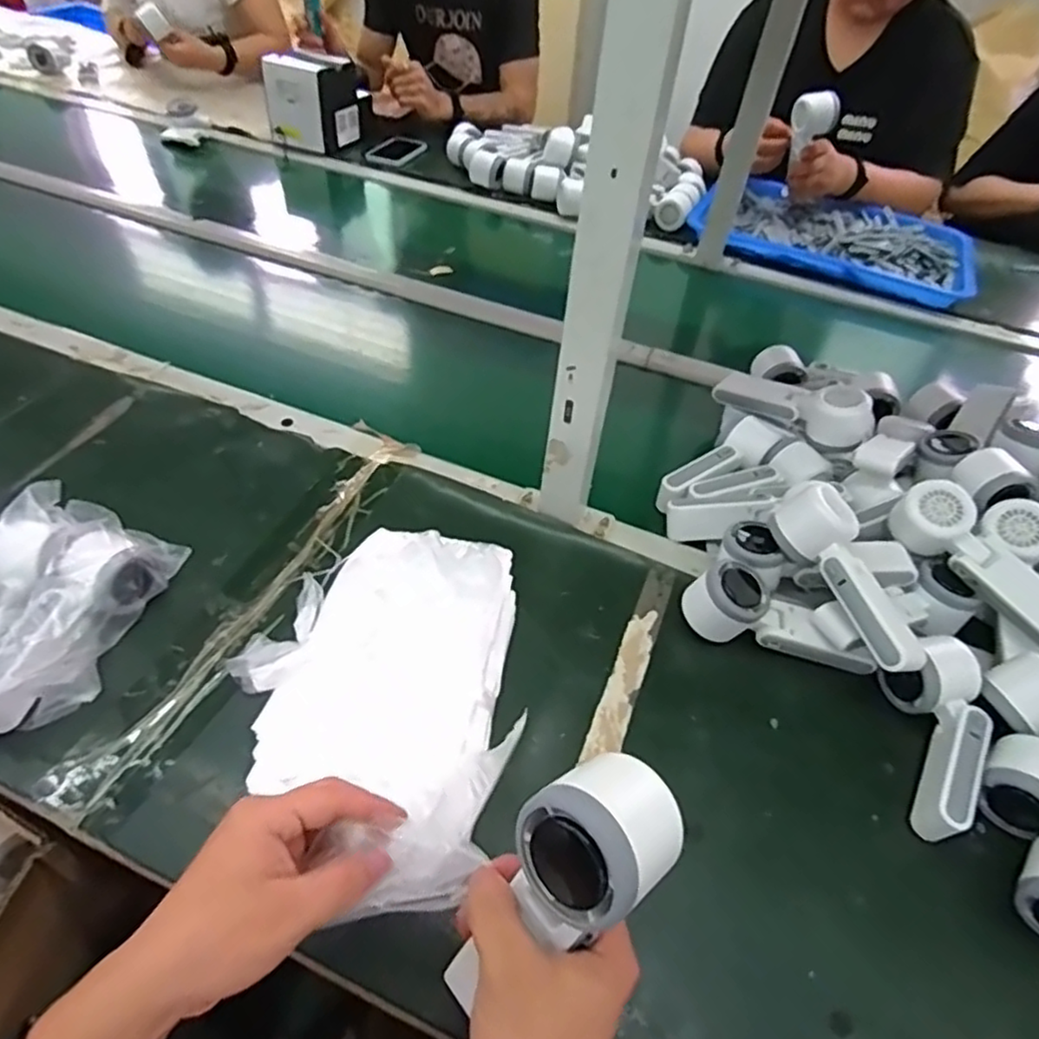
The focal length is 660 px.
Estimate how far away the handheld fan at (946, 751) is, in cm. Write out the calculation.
Endpoints: (921, 637), (963, 832)
True size ≈ 15.7 cm
Size in the image = √((963 - 921)² + (832 - 637)²) = 199 px
Depth = focal length · true size / size in the image = 660 · 15.7 / 199 = 52.1 cm
